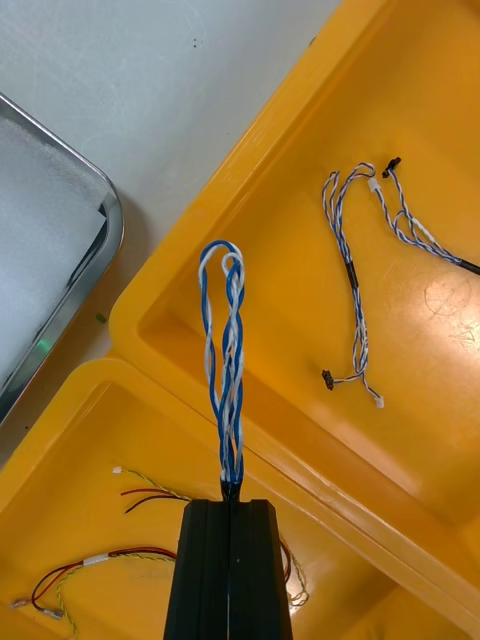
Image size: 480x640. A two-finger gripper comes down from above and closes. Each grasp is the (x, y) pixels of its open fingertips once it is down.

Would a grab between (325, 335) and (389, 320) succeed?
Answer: Yes

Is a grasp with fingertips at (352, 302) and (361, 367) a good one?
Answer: No

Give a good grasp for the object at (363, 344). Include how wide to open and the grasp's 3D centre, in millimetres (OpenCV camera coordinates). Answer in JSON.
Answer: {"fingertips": [[319, 332], [397, 313]], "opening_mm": 55, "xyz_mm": [89, 2, 278]}

